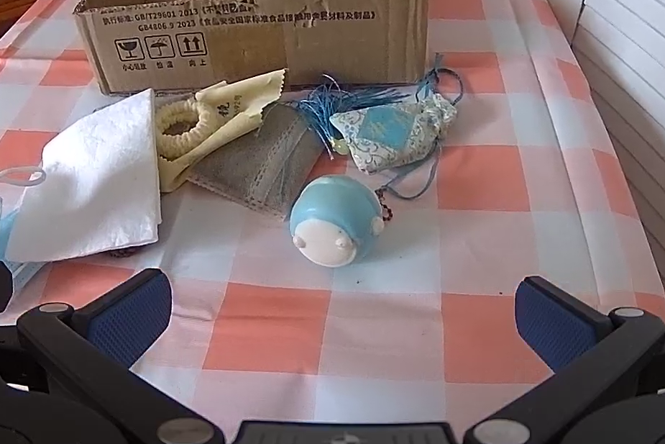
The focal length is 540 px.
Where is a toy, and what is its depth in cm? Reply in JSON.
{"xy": [338, 222], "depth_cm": 25.7}
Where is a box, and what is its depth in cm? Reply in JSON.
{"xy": [263, 6], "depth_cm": 34.0}
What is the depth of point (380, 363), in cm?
23.8
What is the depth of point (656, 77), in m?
0.41
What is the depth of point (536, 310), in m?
0.12
